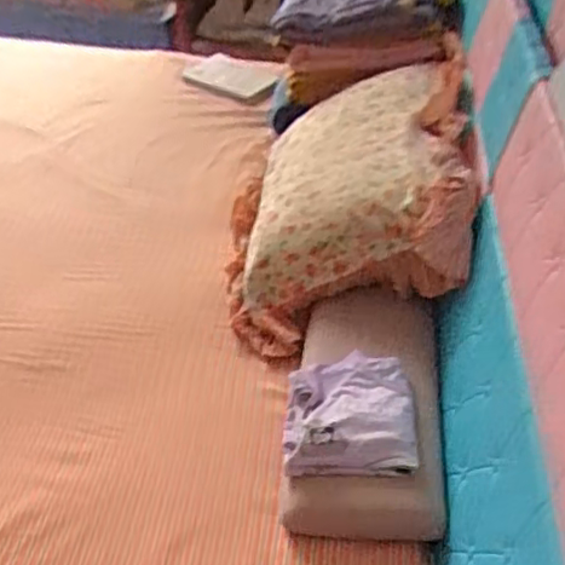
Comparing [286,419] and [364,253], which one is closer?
[286,419]

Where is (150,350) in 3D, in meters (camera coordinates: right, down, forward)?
(-0.213, 0.114, 1.210)

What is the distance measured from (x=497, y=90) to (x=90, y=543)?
891mm

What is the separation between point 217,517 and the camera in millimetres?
896

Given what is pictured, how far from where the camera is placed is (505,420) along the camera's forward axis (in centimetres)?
75.9

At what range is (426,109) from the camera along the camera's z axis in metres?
1.335

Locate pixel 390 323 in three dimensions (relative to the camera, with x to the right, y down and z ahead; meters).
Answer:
(0.169, 0.065, 1.138)

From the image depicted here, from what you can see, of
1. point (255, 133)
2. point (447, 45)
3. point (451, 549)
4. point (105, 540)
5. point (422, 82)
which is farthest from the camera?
point (255, 133)

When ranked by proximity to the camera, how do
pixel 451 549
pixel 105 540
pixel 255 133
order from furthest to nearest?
pixel 255 133
pixel 105 540
pixel 451 549

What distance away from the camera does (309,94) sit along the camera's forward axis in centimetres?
188.8

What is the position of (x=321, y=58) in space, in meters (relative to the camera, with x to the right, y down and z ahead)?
(0.095, -0.497, 1.784)

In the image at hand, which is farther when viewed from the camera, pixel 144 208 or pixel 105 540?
pixel 144 208

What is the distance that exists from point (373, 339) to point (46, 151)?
3.387ft

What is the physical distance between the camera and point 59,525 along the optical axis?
0.921 m

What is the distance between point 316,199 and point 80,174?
2.360 feet

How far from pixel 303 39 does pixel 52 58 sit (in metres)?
0.901

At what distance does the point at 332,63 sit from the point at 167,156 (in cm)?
42.8

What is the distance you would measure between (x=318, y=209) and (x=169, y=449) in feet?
1.547

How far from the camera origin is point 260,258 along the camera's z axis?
1249mm

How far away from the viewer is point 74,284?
55.63 inches

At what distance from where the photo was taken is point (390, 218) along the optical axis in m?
1.139

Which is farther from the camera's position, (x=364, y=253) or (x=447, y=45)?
(x=447, y=45)

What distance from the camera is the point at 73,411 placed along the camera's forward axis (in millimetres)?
1103
